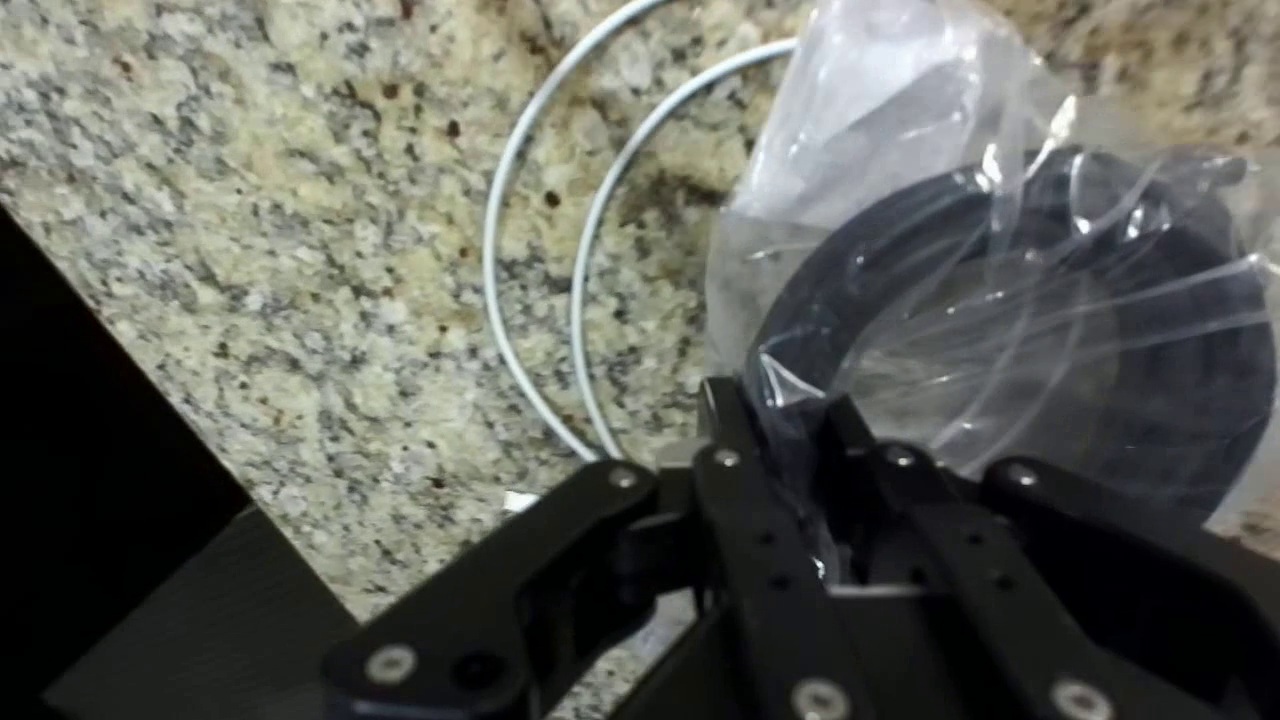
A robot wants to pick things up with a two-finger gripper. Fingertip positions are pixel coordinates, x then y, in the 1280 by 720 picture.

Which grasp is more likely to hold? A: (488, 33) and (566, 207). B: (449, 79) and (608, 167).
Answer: B

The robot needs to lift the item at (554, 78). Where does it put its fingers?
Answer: [[472, 134], [554, 180]]

